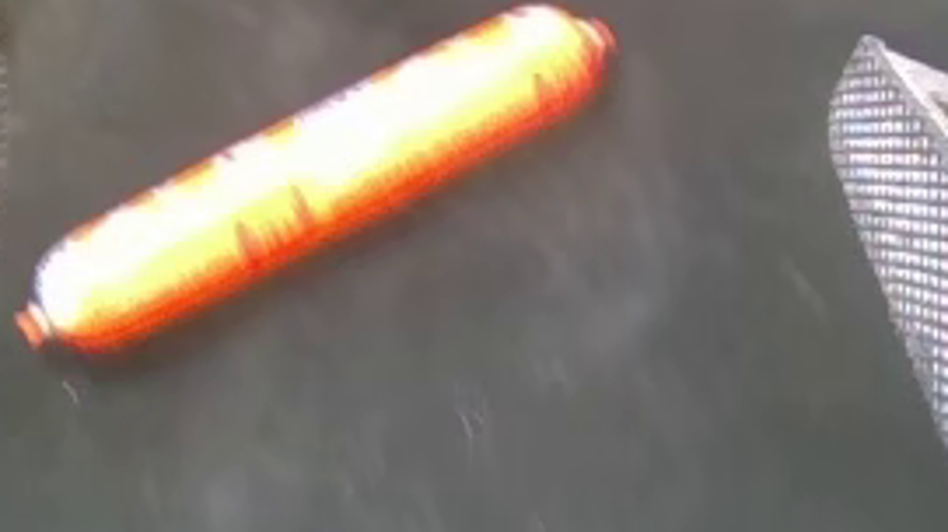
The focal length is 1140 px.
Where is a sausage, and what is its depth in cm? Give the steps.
Location: (316, 173)
Endpoints: (285, 121), (344, 236)
Size in pixels = sqrt((344 - 285)**2 + (236 - 121)**2) = 129 px
True size ~ 3.5 cm
Depth = focal length * true size / size in pixels = 1140 * 3.5 / 129 = 30.9 cm
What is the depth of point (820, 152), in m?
0.30
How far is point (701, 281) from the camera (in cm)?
29.0
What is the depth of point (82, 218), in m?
0.33
